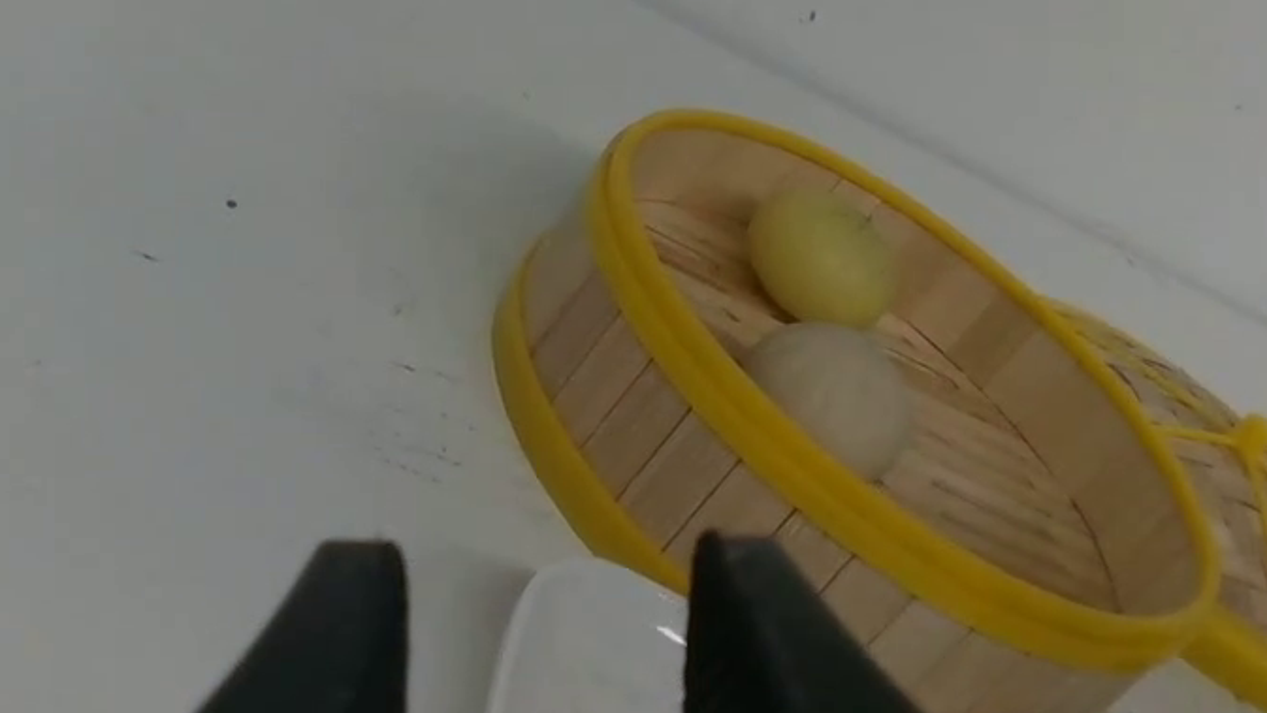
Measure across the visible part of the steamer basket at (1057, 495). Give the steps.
Real size ≈ 22.2 cm
Edges: (527, 260), (1210, 598)
Size in the image = √((1210 - 527)² + (598 - 260)²) = 762 px
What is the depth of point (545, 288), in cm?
50.5
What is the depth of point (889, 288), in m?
0.60
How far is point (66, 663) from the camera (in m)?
0.34
